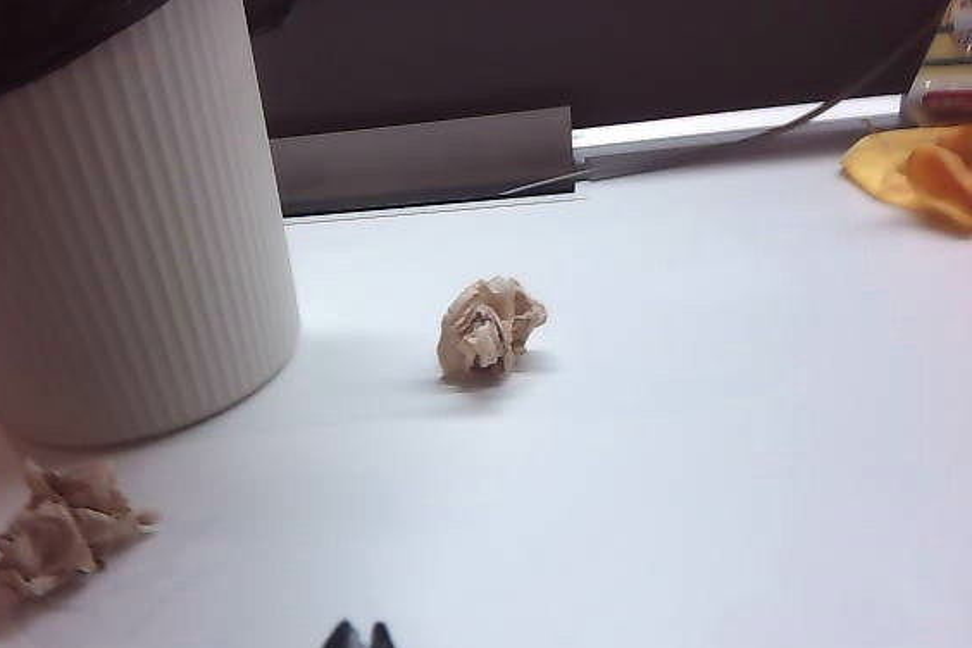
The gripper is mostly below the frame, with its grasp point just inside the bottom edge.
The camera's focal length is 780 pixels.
Operator: how far do the fingers have to go forward to get to the can at (95, 224)
Report lengths in cm. Digits only.
Robot: 27.1
Operator: Camera view: the can at (95, 224) left or right of the gripper?
Robot: left
